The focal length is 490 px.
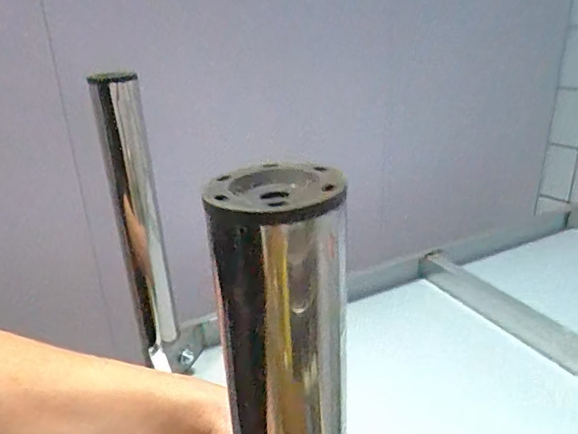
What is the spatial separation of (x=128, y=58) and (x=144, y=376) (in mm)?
236

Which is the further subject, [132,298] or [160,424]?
[132,298]

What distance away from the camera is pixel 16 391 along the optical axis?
0.951 feet

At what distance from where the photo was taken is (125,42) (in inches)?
14.55

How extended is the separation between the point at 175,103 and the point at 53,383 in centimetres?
22.0

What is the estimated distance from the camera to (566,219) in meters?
0.71

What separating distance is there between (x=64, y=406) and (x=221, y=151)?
0.23 metres

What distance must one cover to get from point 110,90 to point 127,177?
0.249 ft

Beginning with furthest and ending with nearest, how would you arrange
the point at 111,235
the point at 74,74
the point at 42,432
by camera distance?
1. the point at 111,235
2. the point at 74,74
3. the point at 42,432

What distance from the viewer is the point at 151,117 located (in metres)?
0.42

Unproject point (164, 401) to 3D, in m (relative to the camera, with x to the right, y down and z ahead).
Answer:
(-0.076, 0.113, 0.301)

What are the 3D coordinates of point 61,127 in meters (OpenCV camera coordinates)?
(-0.191, -0.075, 0.410)

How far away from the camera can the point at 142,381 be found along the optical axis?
1.020 feet

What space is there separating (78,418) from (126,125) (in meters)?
0.22

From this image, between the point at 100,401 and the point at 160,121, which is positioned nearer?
the point at 100,401

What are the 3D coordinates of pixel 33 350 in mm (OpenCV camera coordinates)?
(-164, 85, 313)

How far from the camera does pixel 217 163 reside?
1.409 feet

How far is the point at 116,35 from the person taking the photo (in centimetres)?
36.9

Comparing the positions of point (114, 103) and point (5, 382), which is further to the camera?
point (114, 103)

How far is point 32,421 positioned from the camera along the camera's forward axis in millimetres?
288

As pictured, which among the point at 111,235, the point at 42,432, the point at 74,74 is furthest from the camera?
the point at 111,235

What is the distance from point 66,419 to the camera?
29.1cm

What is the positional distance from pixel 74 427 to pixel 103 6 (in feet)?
0.94
